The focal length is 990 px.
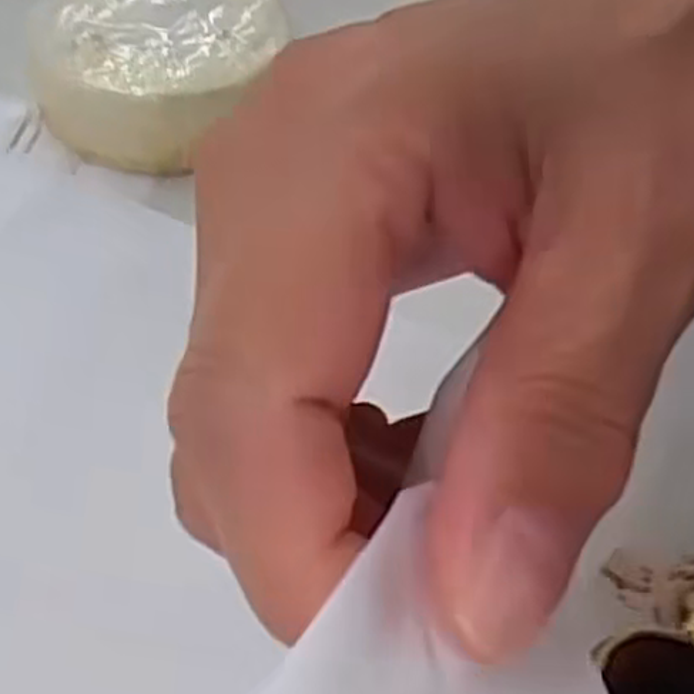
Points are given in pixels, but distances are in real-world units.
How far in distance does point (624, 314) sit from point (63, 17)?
29.0cm

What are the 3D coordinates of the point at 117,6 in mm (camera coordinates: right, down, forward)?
(-84, -125, 357)

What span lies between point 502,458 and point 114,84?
258 mm

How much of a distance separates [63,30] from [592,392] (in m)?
0.285

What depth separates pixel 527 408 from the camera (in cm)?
11.6

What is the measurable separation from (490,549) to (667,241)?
0.143ft

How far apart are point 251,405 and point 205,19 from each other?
0.289 meters

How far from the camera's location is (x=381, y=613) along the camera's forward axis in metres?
0.107

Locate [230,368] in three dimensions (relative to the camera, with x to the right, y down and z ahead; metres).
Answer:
(-0.012, 0.002, 0.105)

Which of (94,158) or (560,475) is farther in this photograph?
(94,158)

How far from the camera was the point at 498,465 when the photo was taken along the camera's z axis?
0.376 ft

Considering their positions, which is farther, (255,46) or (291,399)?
(255,46)

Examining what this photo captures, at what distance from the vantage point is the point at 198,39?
0.352 m

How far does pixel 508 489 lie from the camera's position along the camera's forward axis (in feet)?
0.373

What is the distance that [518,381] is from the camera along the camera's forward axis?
0.387 ft

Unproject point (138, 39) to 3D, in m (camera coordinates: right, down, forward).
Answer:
(-0.074, -0.109, 0.346)

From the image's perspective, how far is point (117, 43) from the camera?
34.3 centimetres

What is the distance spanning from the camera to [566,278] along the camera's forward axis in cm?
12.3

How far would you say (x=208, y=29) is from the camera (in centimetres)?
35.9

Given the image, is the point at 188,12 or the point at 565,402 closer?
the point at 565,402
